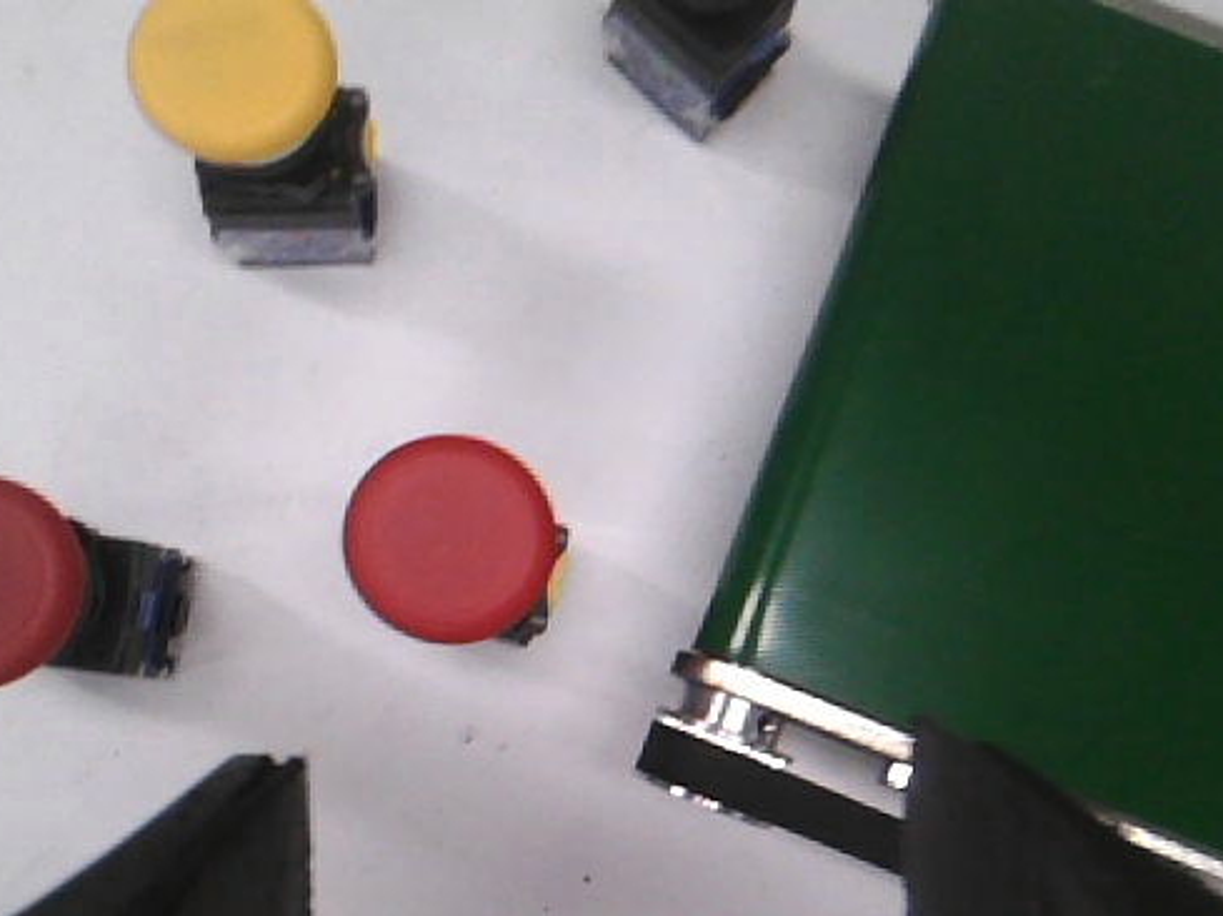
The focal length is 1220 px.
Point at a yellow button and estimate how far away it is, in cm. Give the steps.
Pixel: (233, 76)
Endpoints: (131, 82), (336, 82)
Size in pixels = 336 - 131 = 205 px
Real size: about 3.7 cm
Depth = focal length * real size / size in pixels = 1220 * 3.7 / 205 = 22.0 cm
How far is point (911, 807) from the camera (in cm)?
12.9
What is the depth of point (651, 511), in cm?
29.7
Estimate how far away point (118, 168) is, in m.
0.301
